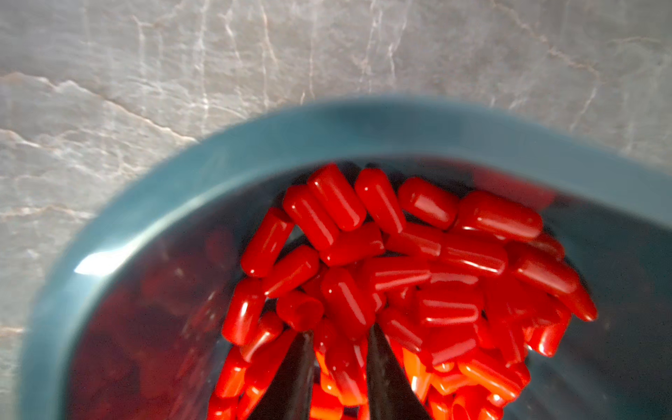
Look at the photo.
(1) What's the range from the camera to the point at column 154, row 106?
Solution: 3.2 inches
(2) I'd like the distance from the camera to the point at column 189, row 55.
Solution: 3.1 inches
(3) So how far is the point at column 402, row 235 from the point at column 373, row 270?
Solution: 0.6 inches
(4) Under 7.1 inches from the camera, the point at column 223, row 352? True or false?
Solution: true
(5) Need depth of the point at column 373, row 270 from the camera.
Solution: 3.3 inches
(6) how about the point at column 402, row 235, is it farther than 5.2 inches from the camera
True or false?
Solution: false
